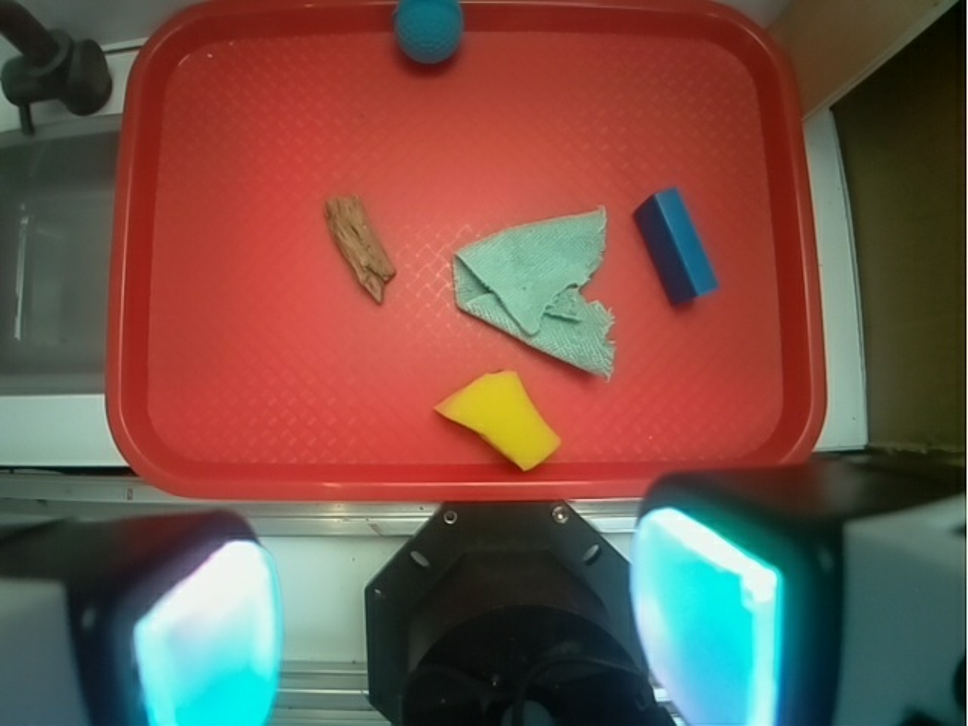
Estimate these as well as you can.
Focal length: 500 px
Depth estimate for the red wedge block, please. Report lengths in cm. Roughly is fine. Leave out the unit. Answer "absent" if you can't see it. absent
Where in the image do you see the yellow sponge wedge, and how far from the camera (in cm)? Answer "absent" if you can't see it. (502,419), 27 centimeters
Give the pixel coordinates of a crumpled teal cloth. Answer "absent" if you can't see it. (543,286)
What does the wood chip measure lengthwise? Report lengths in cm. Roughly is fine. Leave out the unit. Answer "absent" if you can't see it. 6
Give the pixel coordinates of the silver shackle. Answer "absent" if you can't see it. absent
